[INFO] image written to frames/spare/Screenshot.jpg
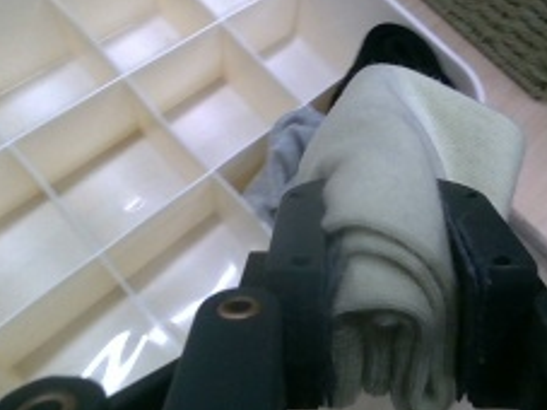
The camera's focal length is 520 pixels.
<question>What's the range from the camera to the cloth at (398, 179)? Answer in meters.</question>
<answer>0.095</answer>
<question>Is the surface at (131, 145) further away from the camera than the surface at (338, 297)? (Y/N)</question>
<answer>Y</answer>
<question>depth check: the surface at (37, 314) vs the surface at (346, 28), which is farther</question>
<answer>surface at (346, 28)</answer>
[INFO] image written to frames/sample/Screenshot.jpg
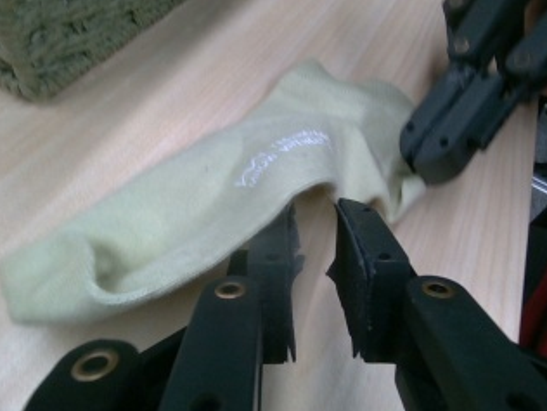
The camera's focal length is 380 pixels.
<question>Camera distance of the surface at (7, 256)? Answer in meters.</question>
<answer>0.109</answer>
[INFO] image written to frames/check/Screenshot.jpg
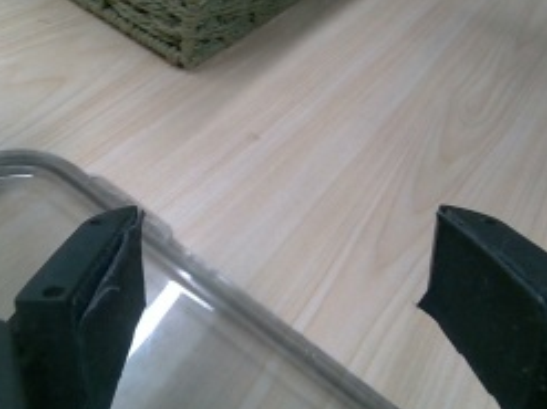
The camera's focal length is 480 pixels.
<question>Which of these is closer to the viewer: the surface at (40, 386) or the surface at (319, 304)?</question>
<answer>surface at (40, 386)</answer>
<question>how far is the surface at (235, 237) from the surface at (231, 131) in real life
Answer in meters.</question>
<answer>0.060</answer>
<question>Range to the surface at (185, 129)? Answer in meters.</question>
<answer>0.218</answer>
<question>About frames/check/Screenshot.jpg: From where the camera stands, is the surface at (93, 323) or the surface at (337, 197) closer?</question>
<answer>surface at (93, 323)</answer>
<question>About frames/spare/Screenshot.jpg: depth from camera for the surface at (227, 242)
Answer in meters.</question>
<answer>0.270</answer>
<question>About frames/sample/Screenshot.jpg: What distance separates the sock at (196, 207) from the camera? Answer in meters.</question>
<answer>0.105</answer>
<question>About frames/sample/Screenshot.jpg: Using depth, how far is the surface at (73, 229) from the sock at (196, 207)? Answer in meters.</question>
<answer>0.033</answer>
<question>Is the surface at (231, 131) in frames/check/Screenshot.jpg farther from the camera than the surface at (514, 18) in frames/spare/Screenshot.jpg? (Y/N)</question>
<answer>N</answer>
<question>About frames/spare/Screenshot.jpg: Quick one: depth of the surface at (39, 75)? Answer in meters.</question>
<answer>0.296</answer>
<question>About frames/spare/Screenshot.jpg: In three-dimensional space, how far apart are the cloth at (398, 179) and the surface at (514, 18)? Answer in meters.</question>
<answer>0.265</answer>
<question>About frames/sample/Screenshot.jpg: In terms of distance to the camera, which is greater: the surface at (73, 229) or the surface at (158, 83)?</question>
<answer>surface at (158, 83)</answer>
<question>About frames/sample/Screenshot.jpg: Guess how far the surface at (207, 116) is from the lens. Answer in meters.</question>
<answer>0.159</answer>
